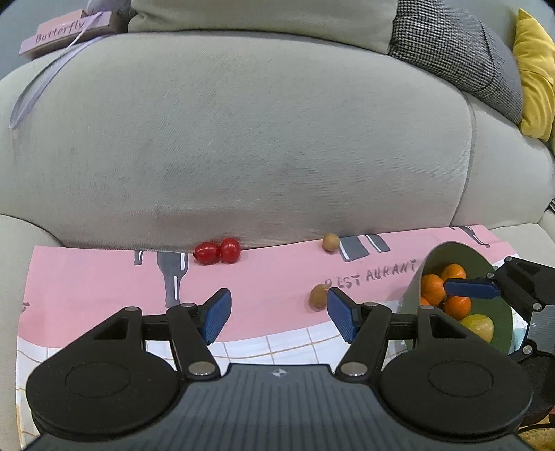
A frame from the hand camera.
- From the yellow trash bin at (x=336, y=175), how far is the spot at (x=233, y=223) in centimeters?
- not visible
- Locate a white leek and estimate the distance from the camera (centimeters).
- white leek not visible
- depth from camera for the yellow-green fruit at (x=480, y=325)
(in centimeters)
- approximately 23.4 centimeters
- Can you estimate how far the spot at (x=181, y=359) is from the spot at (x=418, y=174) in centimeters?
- approximately 40.9 centimeters
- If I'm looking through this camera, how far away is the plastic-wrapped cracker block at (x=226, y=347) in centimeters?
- not in this picture
